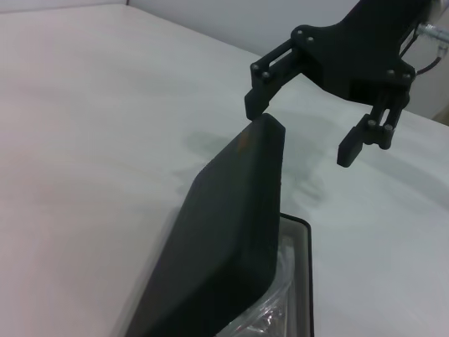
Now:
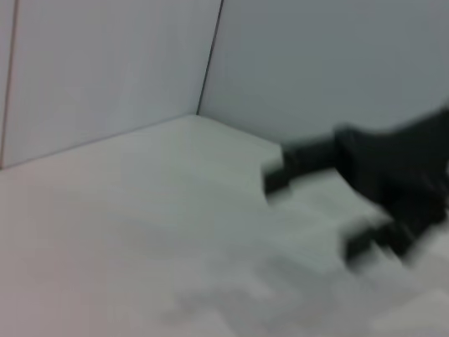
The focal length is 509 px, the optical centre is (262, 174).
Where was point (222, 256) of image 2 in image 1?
[137, 103]
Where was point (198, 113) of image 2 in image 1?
[127, 3]
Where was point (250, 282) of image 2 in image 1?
[162, 122]
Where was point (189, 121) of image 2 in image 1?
[119, 9]
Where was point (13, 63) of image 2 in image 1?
out of view
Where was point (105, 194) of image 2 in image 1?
[24, 49]
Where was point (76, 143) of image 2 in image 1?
out of view
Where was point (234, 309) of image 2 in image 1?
[143, 136]
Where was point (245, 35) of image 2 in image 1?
out of view
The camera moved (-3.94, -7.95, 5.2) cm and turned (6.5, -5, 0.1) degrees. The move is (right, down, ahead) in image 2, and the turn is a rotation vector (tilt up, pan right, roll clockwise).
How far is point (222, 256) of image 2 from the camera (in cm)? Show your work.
Match in image 1: (137, 103)
Lens distortion: small
Without the rotation = (137, 103) rotated by (-6.5, 5, -0.1) degrees = (184, 162)
Parallax in y = 162 - 256 = -94 px
Pixels from centre = 162 - 174 = -12 px
Depth = (focal length · move down - pixels from centre · move ahead) / parallax = (509 · (-7.95) - (-12) · 5.2) / (-94) = (-4046.55 - (-62.4)) / (-94) = -3984.15 / (-94) = 42.4 cm
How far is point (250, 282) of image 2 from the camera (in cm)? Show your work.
Match in image 1: (162, 122)
Lens distortion: small
Without the rotation = (162, 122) rotated by (-6.5, 5, -0.1) degrees = (208, 180)
Parallax in y = 180 - 282 = -102 px
Pixels from centre = 180 - 174 = 6 px
Depth = (focal length · move down - pixels from centre · move ahead) / parallax = (509 · (-7.95) - 6 · 5.2) / (-102) = (-4046.55 - 31.2) / (-102) = -4077.75 / (-102) = 40.0 cm
